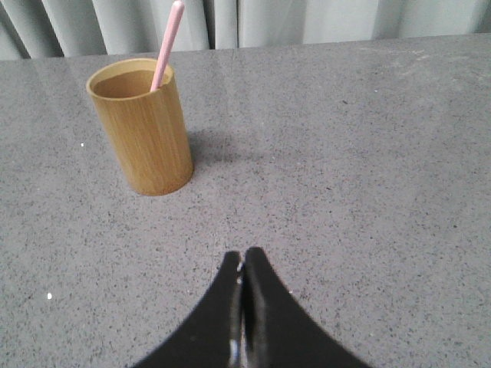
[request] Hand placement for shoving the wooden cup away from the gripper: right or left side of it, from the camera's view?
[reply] right
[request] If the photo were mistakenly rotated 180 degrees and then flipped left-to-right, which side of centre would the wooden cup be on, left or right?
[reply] left
